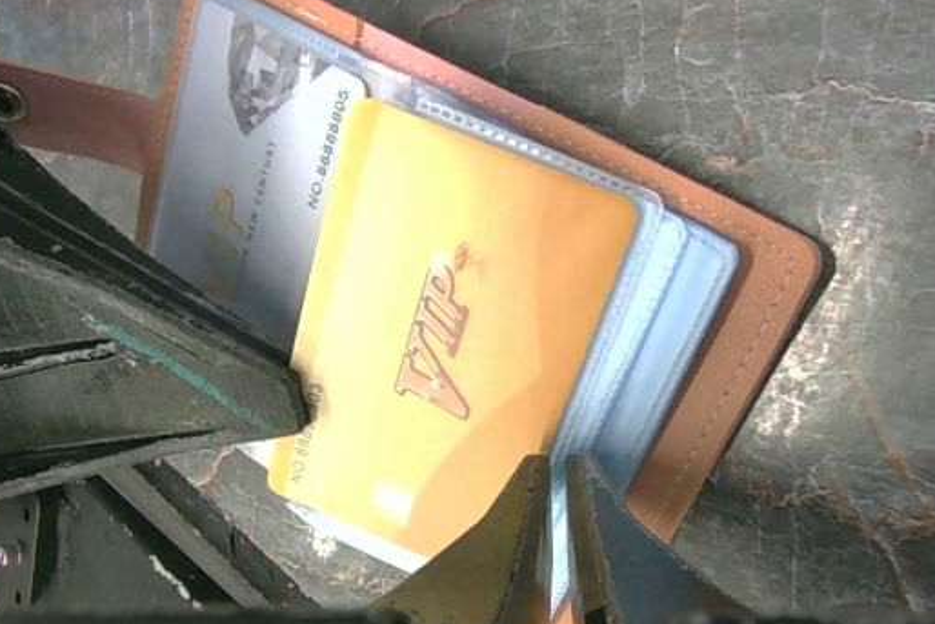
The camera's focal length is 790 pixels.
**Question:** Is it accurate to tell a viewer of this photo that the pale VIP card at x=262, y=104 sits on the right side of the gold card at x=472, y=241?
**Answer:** no

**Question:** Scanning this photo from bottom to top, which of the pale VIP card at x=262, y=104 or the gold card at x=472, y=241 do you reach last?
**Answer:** the pale VIP card

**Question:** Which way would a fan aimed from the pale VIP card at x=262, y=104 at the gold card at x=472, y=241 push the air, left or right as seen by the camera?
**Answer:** right

